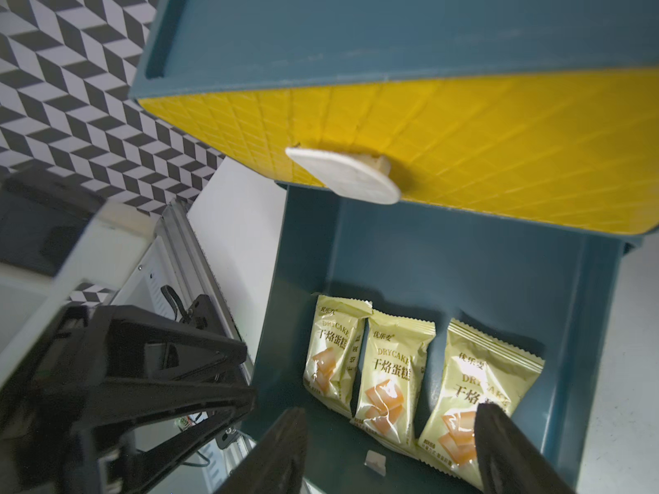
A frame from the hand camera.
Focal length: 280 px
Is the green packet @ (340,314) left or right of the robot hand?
Left.

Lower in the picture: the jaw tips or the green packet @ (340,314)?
The jaw tips.

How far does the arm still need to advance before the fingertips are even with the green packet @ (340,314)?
0.116 m.

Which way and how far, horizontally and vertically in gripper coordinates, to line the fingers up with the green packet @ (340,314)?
Left by 0.020 m, down by 0.053 m.

